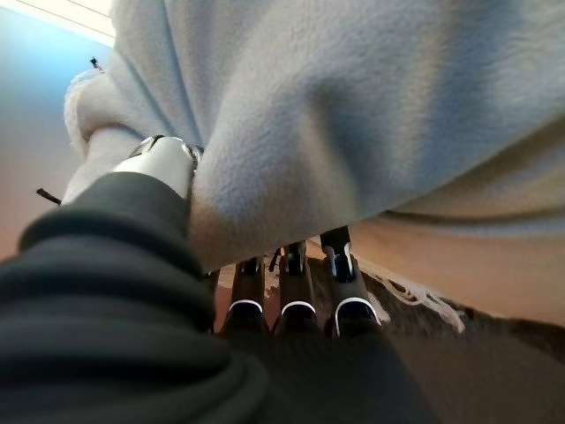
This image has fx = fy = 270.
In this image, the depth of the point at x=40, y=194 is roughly 21.8 inches.
